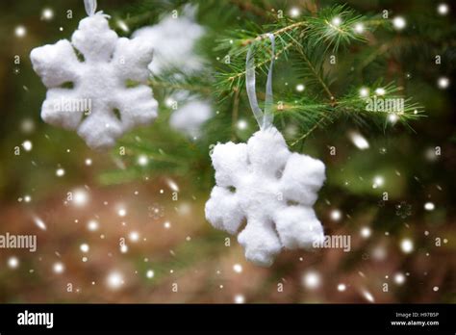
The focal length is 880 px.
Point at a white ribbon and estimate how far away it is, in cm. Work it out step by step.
Pixel: (251, 89)
Edges: (262, 129), (267, 34)
Span in pixels = √((267 - 262)² + (129 - 34)²) = 95 px
Actual span ≈ 6.3 cm
Depth = focal length × actual span / span in pixels = 880 × 6.3 / 95 = 58.4 cm
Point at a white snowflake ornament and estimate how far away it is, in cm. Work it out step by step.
Pixel: (266, 186)
Edges: (252, 45), (271, 263)
Span in pixels = √((271 - 252)² + (263 - 45)²) = 219 px
Actual span ≈ 14.0 cm
Depth = focal length × actual span / span in pixels = 880 × 14.0 / 219 = 56.3 cm
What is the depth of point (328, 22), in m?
0.581
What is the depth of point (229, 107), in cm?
70.6
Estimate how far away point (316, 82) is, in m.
0.641
